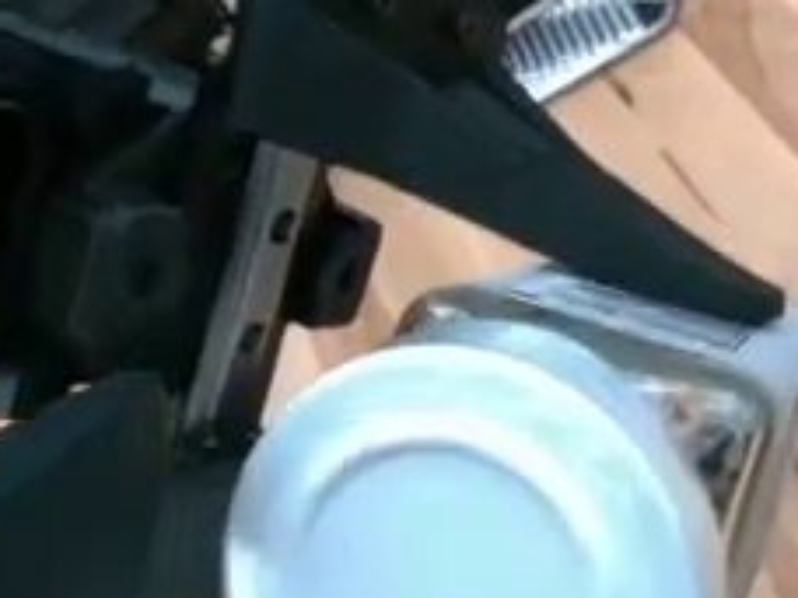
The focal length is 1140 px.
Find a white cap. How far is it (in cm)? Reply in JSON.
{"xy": [474, 578], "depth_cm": 9.5}
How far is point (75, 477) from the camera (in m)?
0.083
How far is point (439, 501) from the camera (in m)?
0.096
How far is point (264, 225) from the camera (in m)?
0.186
